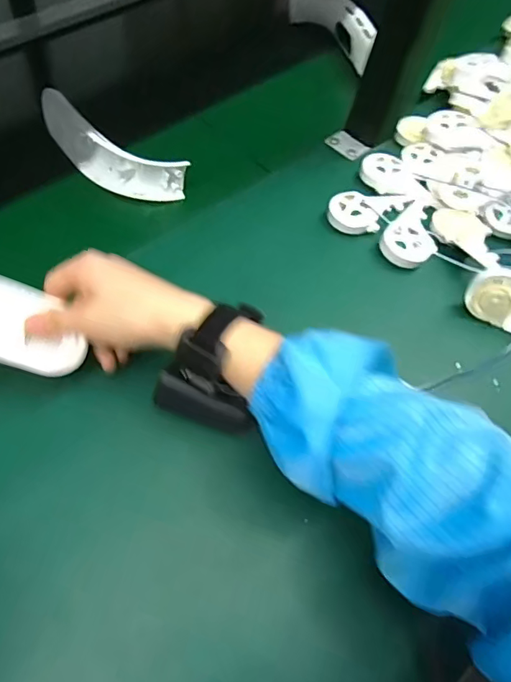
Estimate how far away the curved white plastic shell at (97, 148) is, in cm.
51.4
